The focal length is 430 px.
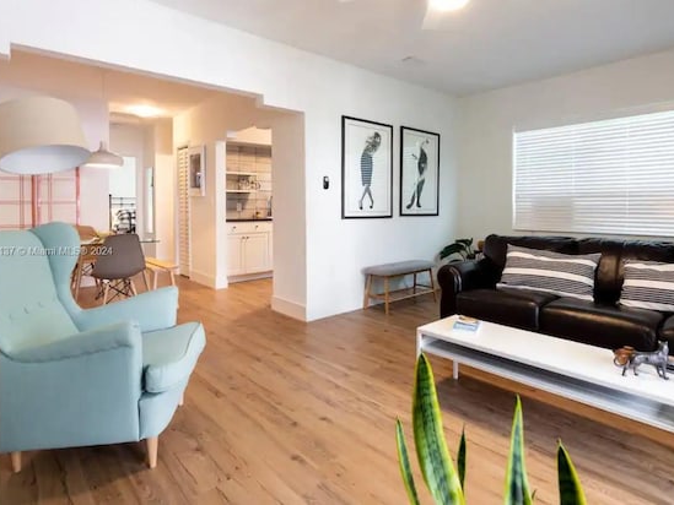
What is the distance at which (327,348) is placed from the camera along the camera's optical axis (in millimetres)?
3414

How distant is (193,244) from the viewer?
6463mm

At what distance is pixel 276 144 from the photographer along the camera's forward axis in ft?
14.6

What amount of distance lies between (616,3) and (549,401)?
273 centimetres

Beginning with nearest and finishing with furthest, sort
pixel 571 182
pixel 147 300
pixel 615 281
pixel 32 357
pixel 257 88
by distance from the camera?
pixel 32 357, pixel 147 300, pixel 615 281, pixel 257 88, pixel 571 182

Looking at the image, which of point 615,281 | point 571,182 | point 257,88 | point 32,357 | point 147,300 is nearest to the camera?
point 32,357

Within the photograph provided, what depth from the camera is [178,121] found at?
6774 millimetres

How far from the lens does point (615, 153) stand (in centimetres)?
411

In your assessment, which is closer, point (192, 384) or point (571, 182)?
point (192, 384)

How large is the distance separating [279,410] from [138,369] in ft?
2.96

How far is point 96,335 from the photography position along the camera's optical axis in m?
1.69

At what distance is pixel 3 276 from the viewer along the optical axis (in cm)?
191

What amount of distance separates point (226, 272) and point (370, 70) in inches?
128

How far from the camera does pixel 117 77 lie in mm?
4890

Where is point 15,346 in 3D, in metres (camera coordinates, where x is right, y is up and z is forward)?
(-1.32, -0.39, 1.83)

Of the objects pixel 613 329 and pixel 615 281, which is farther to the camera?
pixel 615 281

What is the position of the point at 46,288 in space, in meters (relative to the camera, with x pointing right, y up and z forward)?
(-1.45, -0.18, 2.20)

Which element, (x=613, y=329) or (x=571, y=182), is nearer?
(x=613, y=329)

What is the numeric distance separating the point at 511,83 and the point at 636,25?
1.62 meters

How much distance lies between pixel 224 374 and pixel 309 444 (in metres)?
1.06

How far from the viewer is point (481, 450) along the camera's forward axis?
1.98 meters

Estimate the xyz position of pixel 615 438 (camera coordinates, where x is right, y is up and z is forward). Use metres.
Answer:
(1.37, -0.91, 2.05)

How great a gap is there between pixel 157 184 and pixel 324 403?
20.9ft
